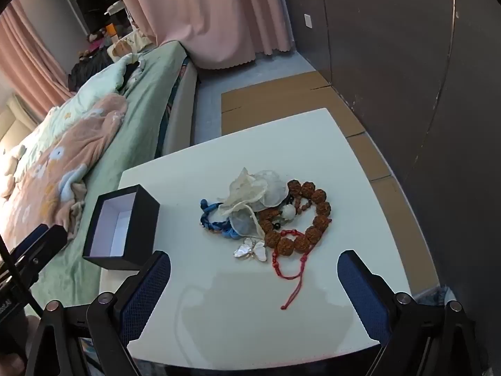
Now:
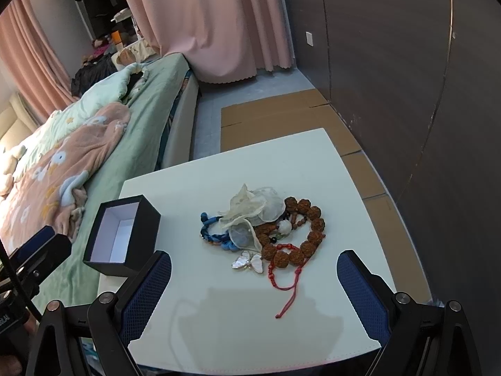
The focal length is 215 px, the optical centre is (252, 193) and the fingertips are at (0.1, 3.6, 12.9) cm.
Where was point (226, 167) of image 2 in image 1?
[225, 151]
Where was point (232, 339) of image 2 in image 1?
[238, 332]
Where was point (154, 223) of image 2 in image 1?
[152, 212]
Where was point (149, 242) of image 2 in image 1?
[148, 232]
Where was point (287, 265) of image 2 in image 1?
[291, 252]
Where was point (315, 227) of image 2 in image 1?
[320, 211]
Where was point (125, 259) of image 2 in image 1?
[124, 252]
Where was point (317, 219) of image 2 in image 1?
[322, 203]
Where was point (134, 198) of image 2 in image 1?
[131, 188]
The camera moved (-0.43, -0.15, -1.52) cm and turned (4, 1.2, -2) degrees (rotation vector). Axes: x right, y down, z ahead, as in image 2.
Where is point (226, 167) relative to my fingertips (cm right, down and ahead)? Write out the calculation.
In image 1: (225, 151)
Lens distortion: small
Without the rotation = (225, 151) rotated by (-4, -1.2, 2) degrees = (222, 165)
Disparity in x = 222 - 226 = -4 px, too small to triangulate
Depth ~ 37.0 cm
Right of the camera = (x - centre x) * depth / focal length = (226 - 252) * 37.0 / 215 = -4.5 cm
Down from the camera = (y - centre y) * depth / focal length = (167 - 193) * 37.0 / 215 = -4.5 cm
From the fingertips = (right, down, depth) - fingertips = (-4.5, -4.5, 37.0) - (0.1, 3.6, 12.9) = (-4.6, -8.1, 24.1) cm
Between the fingers? no
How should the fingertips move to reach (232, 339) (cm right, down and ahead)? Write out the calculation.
In image 1: (238, 332)
Lens distortion: too large to triangulate
Depth ~ 20.3 cm
Right of the camera ~ -2.2 cm
Down from the camera ~ 16.5 cm
From the fingertips = (right, down, depth) - fingertips = (-2.2, 16.5, 20.3) - (0.1, 3.6, 12.9) = (-2.3, 12.9, 7.4) cm
Between the fingers? no
